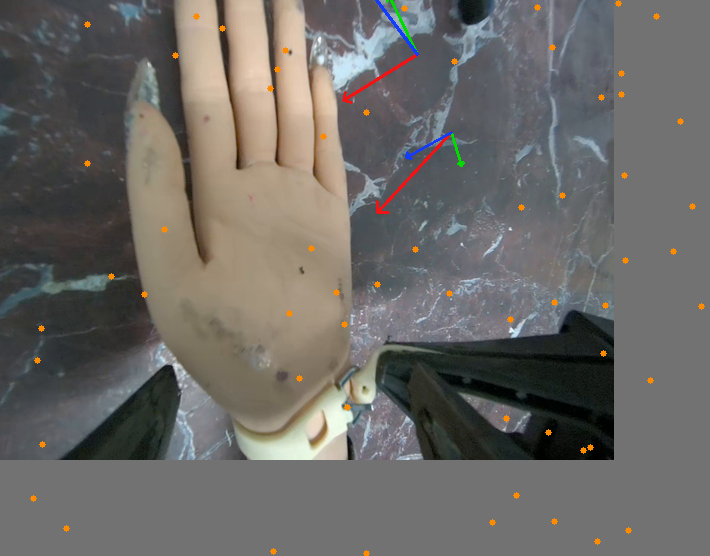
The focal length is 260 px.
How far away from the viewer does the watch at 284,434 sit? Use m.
0.092 m
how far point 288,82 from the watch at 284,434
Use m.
0.131 m
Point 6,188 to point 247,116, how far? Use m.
0.086 m
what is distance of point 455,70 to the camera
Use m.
0.191 m
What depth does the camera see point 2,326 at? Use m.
0.084 m
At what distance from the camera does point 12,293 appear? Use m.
0.085 m
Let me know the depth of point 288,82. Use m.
0.112 m
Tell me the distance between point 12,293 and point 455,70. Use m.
0.268 m
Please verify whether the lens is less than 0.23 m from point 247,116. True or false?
true
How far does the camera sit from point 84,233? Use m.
0.094 m
